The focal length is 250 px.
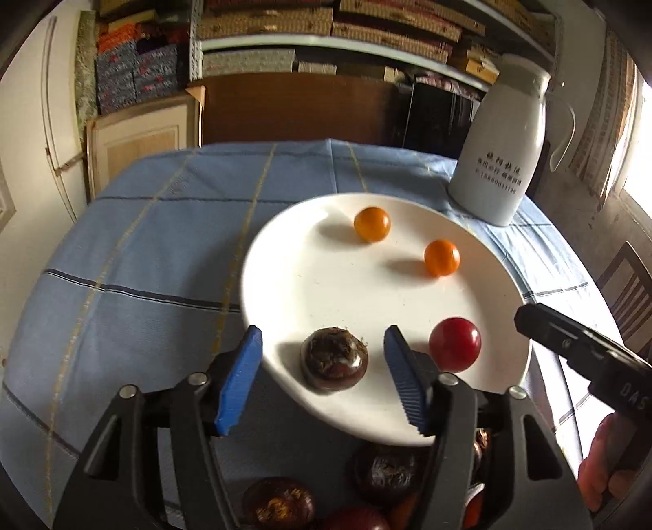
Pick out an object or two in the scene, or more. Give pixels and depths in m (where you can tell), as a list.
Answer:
- dark brown water chestnut (334, 359)
- white plate (285, 265): 0.218 m
- tall white jug (501, 163): 0.289 m
- blue checked tablecloth (143, 245): 0.233 m

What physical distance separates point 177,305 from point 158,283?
37 mm

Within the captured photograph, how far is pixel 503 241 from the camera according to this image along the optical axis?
325 mm

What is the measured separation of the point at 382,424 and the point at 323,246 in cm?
17.2

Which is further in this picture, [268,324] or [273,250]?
[273,250]

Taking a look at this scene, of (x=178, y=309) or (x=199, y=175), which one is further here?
(x=199, y=175)

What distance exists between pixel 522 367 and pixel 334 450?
153 millimetres

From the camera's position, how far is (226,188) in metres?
0.33

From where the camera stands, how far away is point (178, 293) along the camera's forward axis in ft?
0.65

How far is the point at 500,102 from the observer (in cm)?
24.8

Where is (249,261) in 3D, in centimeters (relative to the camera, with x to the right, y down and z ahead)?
(-5.5, -0.6, 18.4)

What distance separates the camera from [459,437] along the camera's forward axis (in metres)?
0.05

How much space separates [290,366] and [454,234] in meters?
0.23

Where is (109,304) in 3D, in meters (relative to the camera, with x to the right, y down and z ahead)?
(-0.205, 0.035, 0.175)

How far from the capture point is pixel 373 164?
443 millimetres

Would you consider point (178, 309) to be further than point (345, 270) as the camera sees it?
No

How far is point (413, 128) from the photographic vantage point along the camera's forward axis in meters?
0.92

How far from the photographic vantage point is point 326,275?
22.5 cm
